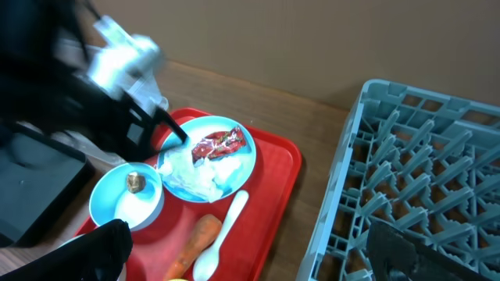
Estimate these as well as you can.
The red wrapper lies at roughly 49.7 centimetres from the camera.
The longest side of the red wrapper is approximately 10.7 centimetres.
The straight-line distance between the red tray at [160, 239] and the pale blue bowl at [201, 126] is 22.6 centimetres.
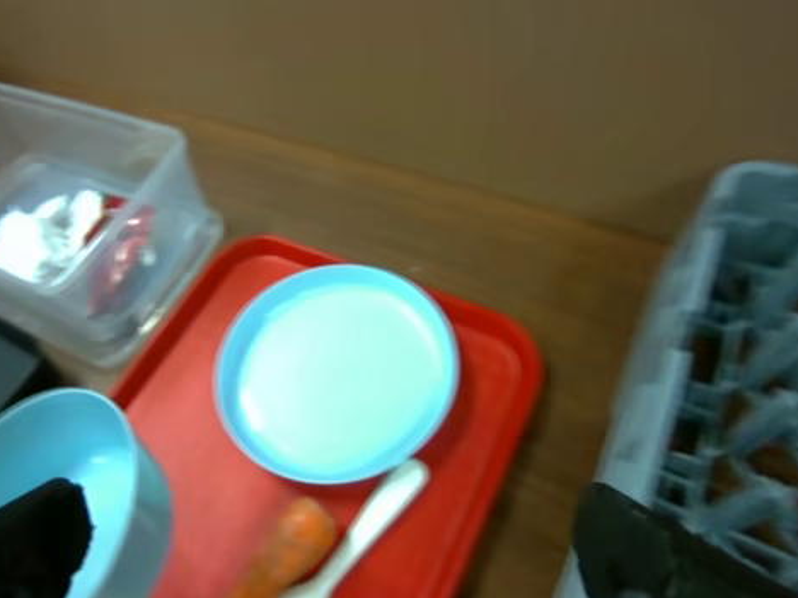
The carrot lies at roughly 34.0 centimetres from the camera.
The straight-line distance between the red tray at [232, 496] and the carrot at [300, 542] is 8.1 centimetres.
